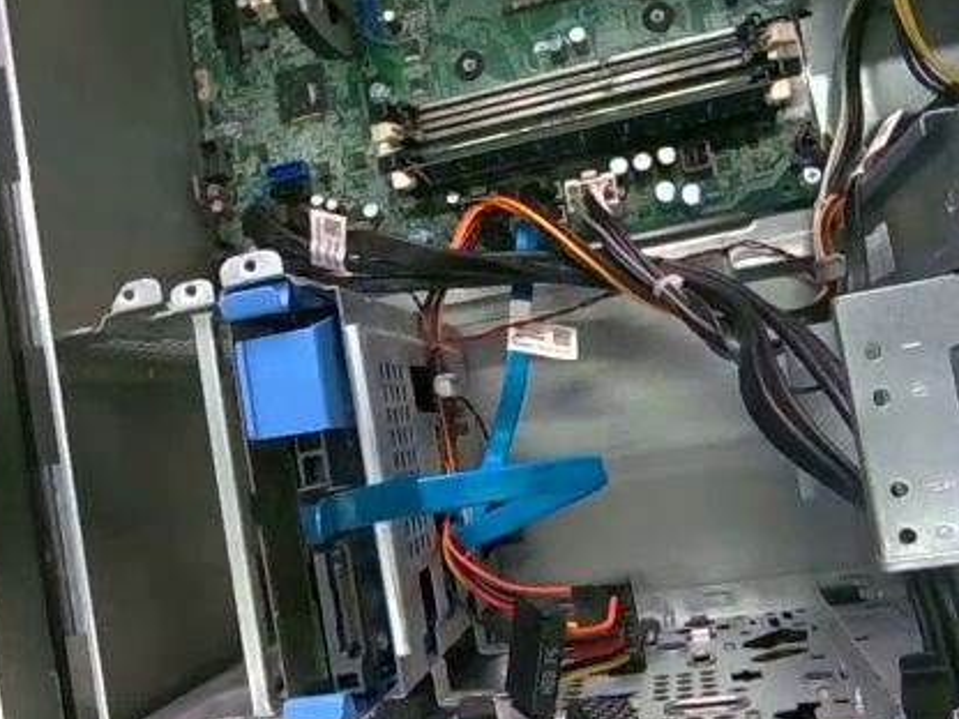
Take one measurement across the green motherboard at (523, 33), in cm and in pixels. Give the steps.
Real size ≈ 24.9 cm
Edge pixels: (192, 33), (796, 33)
Apparent size = 796 − 192 = 604 px
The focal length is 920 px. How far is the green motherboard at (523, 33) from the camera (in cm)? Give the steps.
Depth = focal length × real size ÷ apparent size = 920 × 24.9 ÷ 604 = 37.9 cm
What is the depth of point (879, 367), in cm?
19.7
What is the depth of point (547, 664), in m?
0.196
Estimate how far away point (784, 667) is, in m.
0.277
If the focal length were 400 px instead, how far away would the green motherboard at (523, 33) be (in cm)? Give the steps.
Depth = focal length × real size ÷ apparent size = 400 × 24.9 ÷ 604 = 16.5 cm
